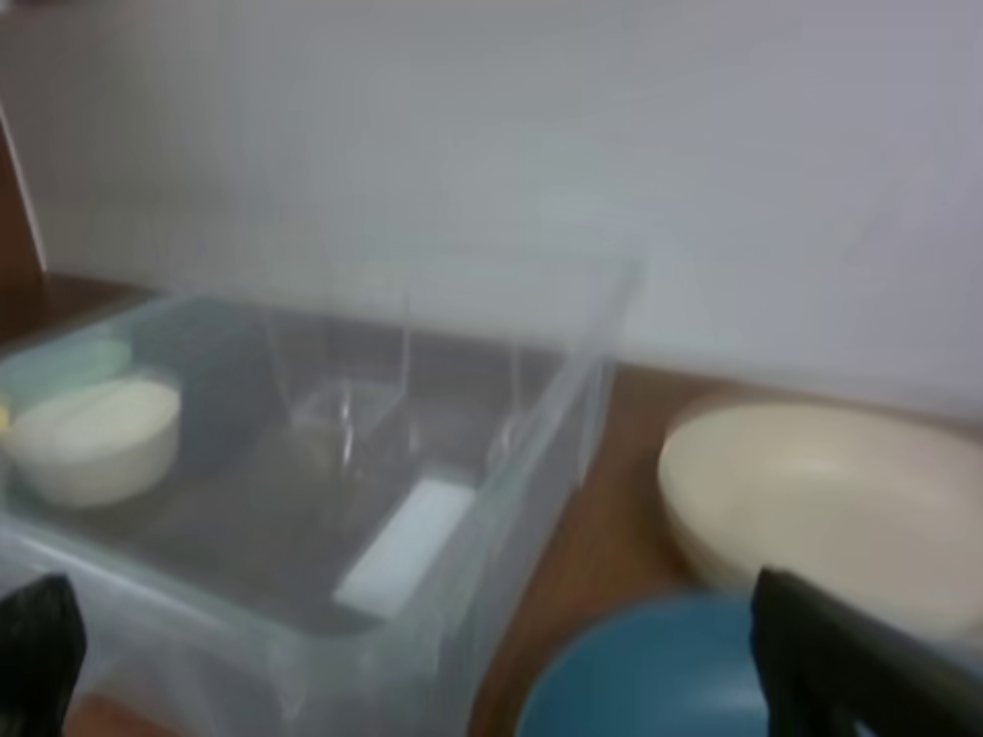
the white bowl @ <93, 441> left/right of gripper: Left
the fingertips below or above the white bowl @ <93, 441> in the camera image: Below
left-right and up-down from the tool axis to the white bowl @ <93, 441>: Left: 7.0 inches and down: 4.9 inches
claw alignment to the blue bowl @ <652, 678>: Right: 3.9 inches and down: 6.1 inches
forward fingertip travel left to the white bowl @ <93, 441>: 10.0 inches
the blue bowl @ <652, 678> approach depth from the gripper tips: 4.7 inches
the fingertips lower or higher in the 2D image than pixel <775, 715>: Higher
